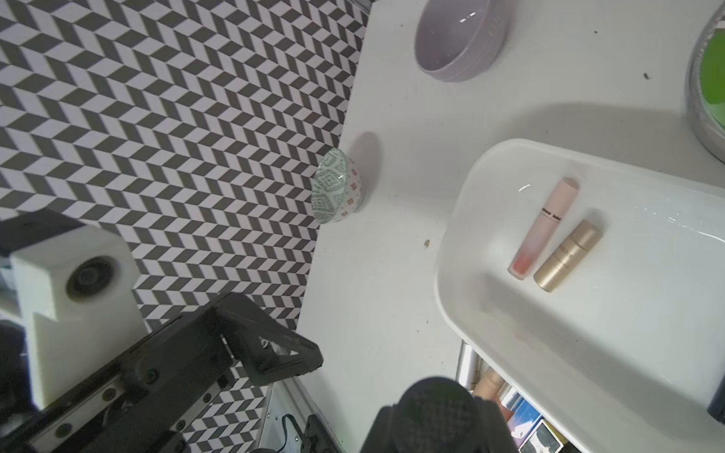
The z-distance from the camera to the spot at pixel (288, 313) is 74 cm.
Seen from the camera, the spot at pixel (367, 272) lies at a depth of 50 cm.
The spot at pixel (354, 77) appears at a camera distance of 64 cm.
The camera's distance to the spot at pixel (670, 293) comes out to 19 cm.
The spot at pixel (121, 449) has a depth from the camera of 20 cm.
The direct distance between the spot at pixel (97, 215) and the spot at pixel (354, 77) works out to 46 cm.
